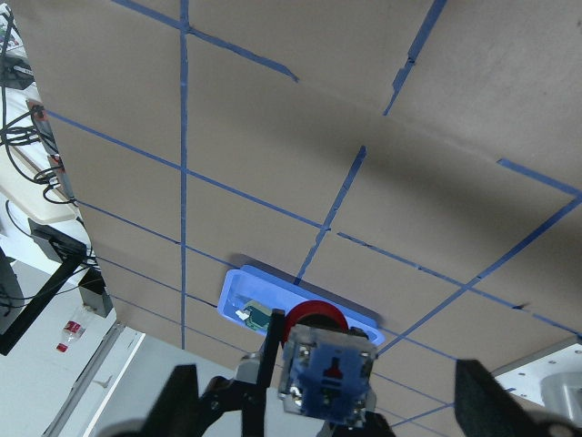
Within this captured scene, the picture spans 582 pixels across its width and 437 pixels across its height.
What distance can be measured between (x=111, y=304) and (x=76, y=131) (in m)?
0.893

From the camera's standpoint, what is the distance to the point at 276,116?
51.9 cm

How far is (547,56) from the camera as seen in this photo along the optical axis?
36.8cm

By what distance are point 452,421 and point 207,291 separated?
73.3 centimetres

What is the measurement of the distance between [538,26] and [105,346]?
1.509 metres

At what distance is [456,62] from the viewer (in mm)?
398

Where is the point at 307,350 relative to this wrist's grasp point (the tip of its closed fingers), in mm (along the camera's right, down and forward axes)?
(-6, -7, 6)

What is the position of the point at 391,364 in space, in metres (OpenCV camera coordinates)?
(0.220, 0.344, 0.970)

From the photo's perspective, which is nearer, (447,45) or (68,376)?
(447,45)

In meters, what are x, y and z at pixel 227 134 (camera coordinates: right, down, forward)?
(-0.093, -0.110, 0.569)

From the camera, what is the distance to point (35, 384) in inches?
79.26

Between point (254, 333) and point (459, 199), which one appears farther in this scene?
point (254, 333)

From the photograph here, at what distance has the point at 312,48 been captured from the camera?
17.14 inches

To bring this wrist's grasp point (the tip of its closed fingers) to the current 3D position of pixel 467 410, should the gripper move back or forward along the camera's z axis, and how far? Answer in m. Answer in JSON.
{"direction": "back", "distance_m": 0.024}

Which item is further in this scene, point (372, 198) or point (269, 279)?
point (269, 279)

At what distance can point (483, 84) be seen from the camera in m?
0.406

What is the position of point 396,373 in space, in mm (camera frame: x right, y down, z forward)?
(238, 376, 1000)

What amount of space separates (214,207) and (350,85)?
1.145ft

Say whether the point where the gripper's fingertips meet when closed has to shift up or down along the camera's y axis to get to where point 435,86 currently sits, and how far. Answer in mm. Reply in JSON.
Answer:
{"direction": "up", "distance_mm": 190}

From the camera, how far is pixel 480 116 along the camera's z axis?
43.3 cm

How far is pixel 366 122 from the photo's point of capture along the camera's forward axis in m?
0.483

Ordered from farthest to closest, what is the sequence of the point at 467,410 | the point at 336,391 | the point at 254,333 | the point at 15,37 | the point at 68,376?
the point at 68,376 > the point at 254,333 > the point at 15,37 > the point at 336,391 > the point at 467,410

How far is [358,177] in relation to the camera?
0.553 meters

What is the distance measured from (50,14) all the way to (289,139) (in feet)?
1.079

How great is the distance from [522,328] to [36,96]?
925mm

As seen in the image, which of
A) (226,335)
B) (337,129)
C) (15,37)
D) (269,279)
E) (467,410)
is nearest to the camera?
(467,410)

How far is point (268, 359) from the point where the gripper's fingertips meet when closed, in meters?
0.065
